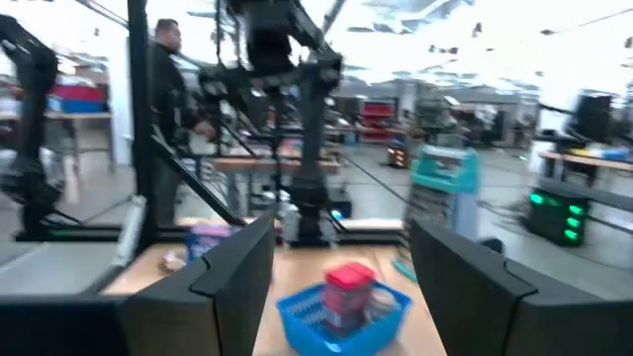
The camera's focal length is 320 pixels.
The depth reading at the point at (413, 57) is 493cm.
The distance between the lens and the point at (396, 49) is 491cm.
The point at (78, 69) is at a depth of 438cm.
